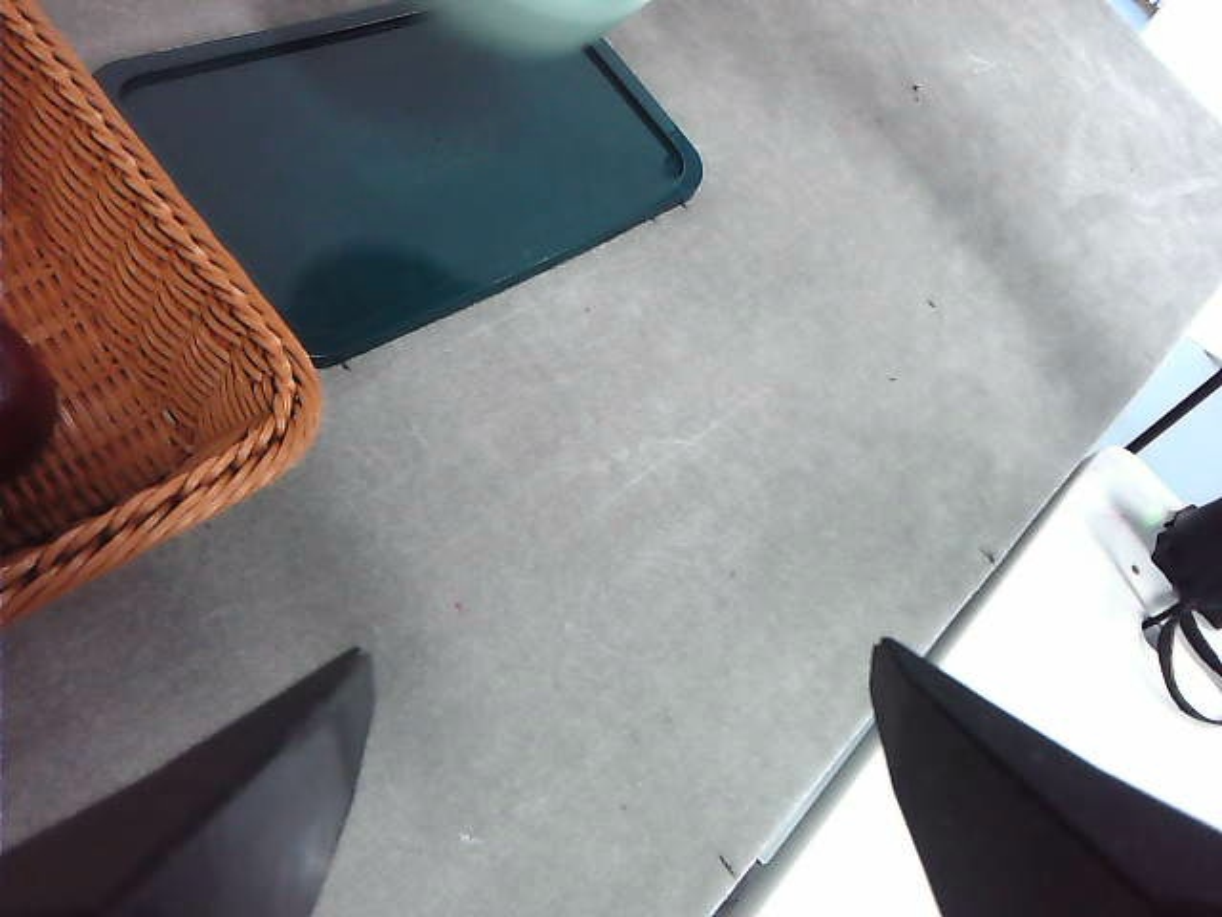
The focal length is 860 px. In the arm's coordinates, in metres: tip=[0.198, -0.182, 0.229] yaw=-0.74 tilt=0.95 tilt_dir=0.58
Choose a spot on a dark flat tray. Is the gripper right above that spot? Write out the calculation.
Dark flat tray: at (380, 174)
Going straight down, the gripper lands at: (422, 858)
Offset right in the picture ≈ -0.057 m
Offset up in the picture ≈ 0.283 m
Picture right, in the arm's axes = (cos(yaw), sin(yaw)) = (cos(-0.74), sin(-0.74)) = (0.738, -0.674)
Picture up, in the arm's axes = (-sin(yaw), cos(yaw)) = (0.674, 0.738)
Move = offset right × picture right + offset up × picture up = -0.057 × (0.738, -0.674) + 0.283 × (0.674, 0.738) = (0.149, 0.247) m
Target = tip + move = (0.198, -0.182) + (0.149, 0.247) = (0.347, 0.065) m
Distance to move = √(0.149² + 0.247²) = 0.288 m
Lined up (within 0.02 m)? 0.288 ≥ 0.02, so no
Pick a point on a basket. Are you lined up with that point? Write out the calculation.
Basket: at (136, 362)
Going straight down, the gripper lands at: (422, 858)
Offset right in the picture ≈ -0.124 m
Offset up in the picture ≈ 0.155 m
Picture right, in the arm's axes = (cos(yaw), sin(yaw)) = (cos(-0.74), sin(-0.74)) = (0.738, -0.674)
Picture up, in the arm's axes = (-sin(yaw), cos(yaw)) = (0.674, 0.738)
Move = offset right × picture right + offset up × picture up = -0.124 × (0.738, -0.674) + 0.155 × (0.674, 0.738) = (0.013, 0.198) m
Target = tip + move = (0.198, -0.182) + (0.013, 0.198) = (0.211, 0.016) m
Distance to move = √(0.013² + 0.198²) = 0.198 m
Lined up (within 0.02 m)? 0.198 ≥ 0.02, so no
